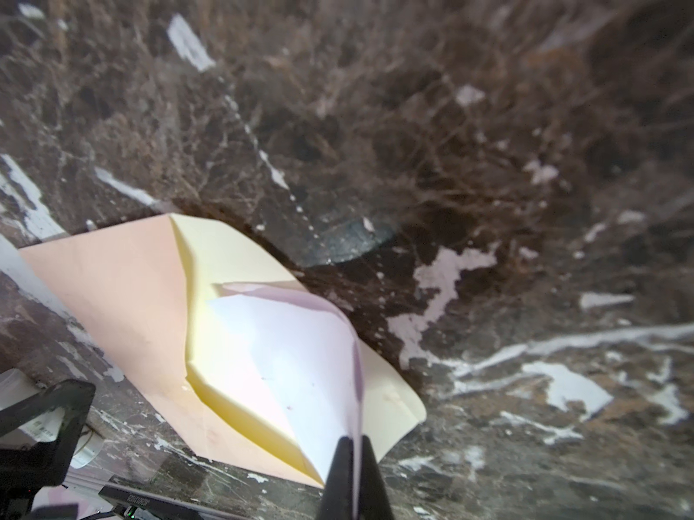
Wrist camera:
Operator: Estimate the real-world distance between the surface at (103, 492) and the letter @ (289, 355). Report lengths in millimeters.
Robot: 504 millimeters
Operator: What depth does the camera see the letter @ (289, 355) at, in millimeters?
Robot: 113 millimeters
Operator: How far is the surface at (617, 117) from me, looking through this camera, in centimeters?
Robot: 5.1 centimeters
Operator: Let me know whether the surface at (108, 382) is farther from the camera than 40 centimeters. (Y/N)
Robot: N
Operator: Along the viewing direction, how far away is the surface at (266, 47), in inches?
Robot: 2.5 inches
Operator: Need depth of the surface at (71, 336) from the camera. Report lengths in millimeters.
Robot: 174 millimeters
